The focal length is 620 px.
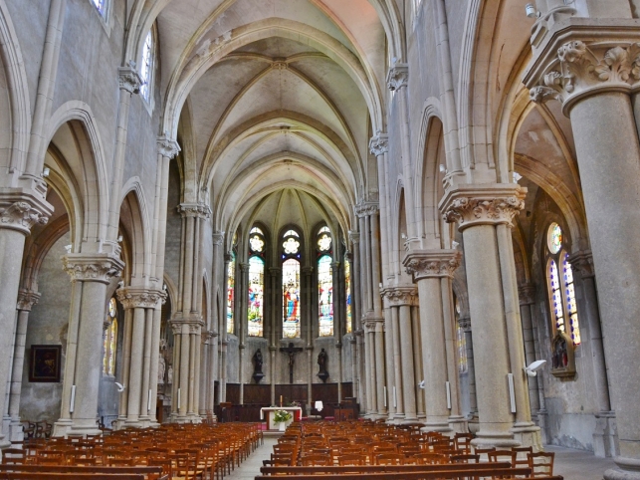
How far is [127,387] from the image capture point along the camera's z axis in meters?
22.0

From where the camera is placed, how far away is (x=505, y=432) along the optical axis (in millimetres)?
10866

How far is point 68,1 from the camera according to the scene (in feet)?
49.2

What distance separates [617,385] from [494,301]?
552cm

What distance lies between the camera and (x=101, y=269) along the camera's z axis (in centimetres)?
1728

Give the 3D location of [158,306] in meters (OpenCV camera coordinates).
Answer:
(-6.11, 2.51, 23.21)

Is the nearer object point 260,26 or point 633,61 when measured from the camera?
point 633,61

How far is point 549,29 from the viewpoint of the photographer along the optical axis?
6.89 metres

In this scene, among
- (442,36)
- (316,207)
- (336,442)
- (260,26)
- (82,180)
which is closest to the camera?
(336,442)

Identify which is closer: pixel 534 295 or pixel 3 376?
pixel 3 376

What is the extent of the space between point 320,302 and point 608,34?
141 feet

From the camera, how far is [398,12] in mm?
19333

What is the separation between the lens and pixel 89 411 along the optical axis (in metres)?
16.4

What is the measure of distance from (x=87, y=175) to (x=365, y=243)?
1597cm

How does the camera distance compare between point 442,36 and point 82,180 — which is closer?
point 442,36

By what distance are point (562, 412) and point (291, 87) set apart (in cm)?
2020

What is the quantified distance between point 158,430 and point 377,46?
16144 millimetres

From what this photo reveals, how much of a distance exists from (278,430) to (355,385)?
7297 millimetres

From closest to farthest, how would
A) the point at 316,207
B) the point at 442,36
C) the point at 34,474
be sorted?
the point at 34,474 < the point at 442,36 < the point at 316,207

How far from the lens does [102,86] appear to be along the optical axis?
57.2ft

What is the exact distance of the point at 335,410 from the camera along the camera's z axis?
118 ft

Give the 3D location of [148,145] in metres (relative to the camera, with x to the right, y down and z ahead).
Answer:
(-6.31, -3.46, 22.57)

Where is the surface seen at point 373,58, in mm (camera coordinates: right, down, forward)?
(2114, -7147, 24235)
